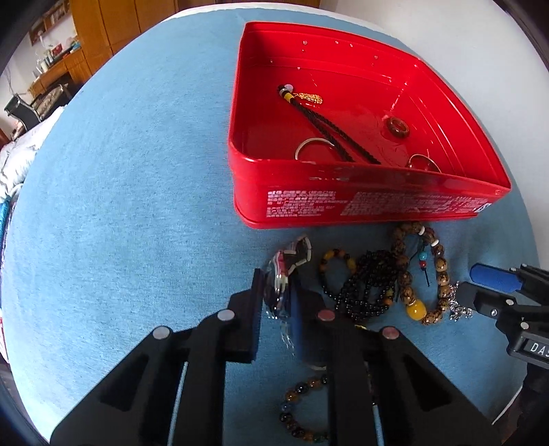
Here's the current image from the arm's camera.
**Question:** How far is the spot at (187, 62) from me, looking through this camera (centimetres)? Round it. Write numbers in words.
**Answer:** Twenty-one centimetres

**Question:** How far are the spot at (187, 62) and the spot at (427, 324) from each other (centimetres)? Round it. Write numbers in words.
**Answer:** Thirty-nine centimetres

**Question:** Of the spot at (112, 224) and the spot at (137, 121), which sits deeper in the scene?
**Answer:** The spot at (137, 121)

**Question:** Estimate, in the real 3D scene, the distance from the spot at (273, 53) to the spot at (137, 121). Give it in centimetres. Round it. Write numbers in words.
**Answer:** Seventeen centimetres

**Question:** Checking: how far is the spot at (273, 53) from my camera right now (centimetres)? Round it. Write numbers in words.
**Answer:** Nineteen centimetres

**Question:** So how far away from us is the spot at (432, 151) in this picture (centimetres)? Round it. Write numbers in words.
**Answer:** Eighteen centimetres

**Question:** The spot at (427, 324) — depth (centimetres)? Round it. Write numbers in words.
**Answer:** Eleven centimetres

**Question:** the camera and the spot at (147, 159) more than 10 centimetres apart? Write 1 for yes and 0 for no.
**Answer:** 1

